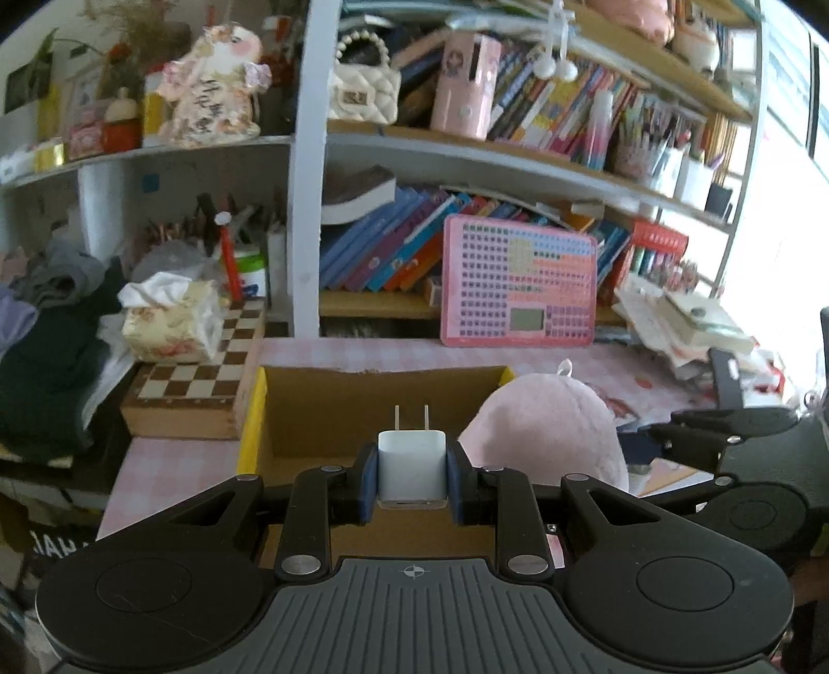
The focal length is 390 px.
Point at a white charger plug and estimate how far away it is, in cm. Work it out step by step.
Pixel: (413, 457)
Endpoints: (378, 457), (445, 457)
Size in the image = 445 − 378 = 67 px
Actual size ≈ 2.2 cm
Depth = focal length × actual size / size in the image = 390 × 2.2 / 67 = 12.8 cm
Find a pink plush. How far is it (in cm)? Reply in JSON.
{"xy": [545, 426], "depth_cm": 16.4}
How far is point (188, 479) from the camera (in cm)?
33.6
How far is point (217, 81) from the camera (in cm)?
36.2
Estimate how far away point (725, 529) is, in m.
0.083
